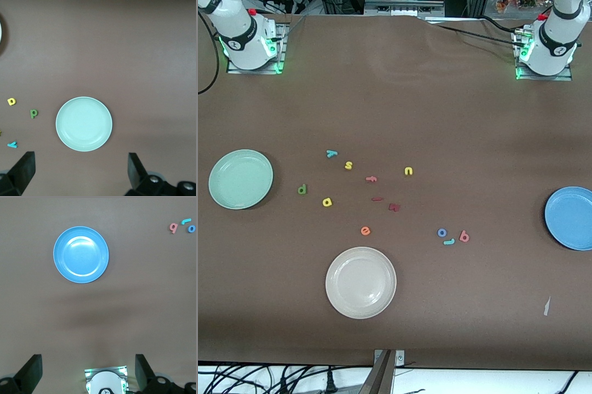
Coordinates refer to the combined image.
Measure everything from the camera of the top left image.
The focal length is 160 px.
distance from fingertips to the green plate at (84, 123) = 412 millimeters
